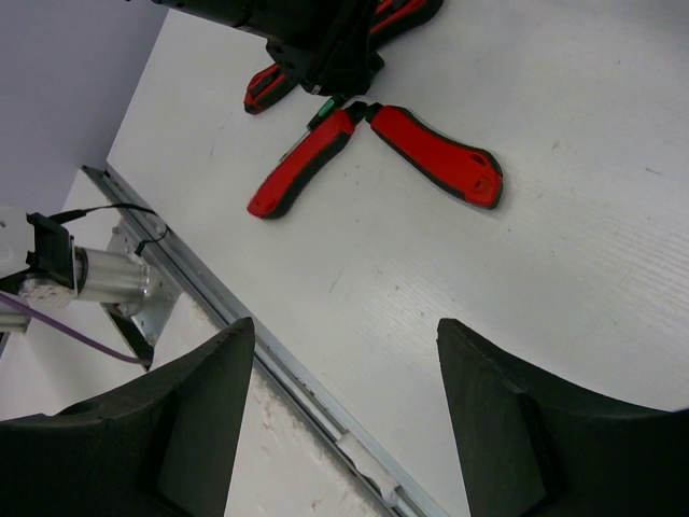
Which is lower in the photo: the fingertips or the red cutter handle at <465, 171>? The fingertips.
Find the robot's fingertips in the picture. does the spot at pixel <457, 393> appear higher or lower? Lower.
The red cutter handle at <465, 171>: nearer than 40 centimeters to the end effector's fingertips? Yes.
